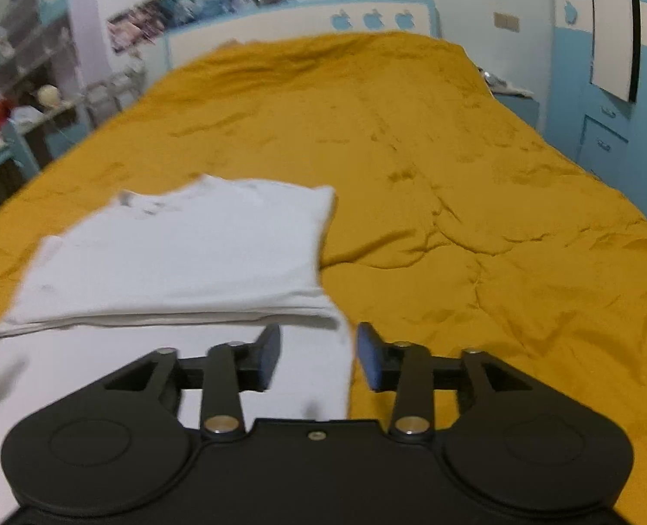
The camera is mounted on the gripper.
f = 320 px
**Question:** camera to the surface at column 342, row 328 distance pls
Use cm. Reply in plain English.
**Answer:** Its depth is about 24.8 centimetres.

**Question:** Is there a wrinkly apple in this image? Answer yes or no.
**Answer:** No.

**Question:** I'm wondering how far the surface at column 242, row 215 is from the surface at column 319, row 187. Use cm. Reply in plain English.
**Answer:** It's about 11.2 centimetres.

**Question:** Find the white headboard and give the pixel.
**Answer:** column 299, row 25

**Question:** Tell me how far into the scene the shirt at column 177, row 259 sits, measured from the camera. Use cm. Reply in plain English.
**Answer:** Maybe 34.6 centimetres.

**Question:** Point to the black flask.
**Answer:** I can't see the black flask here.

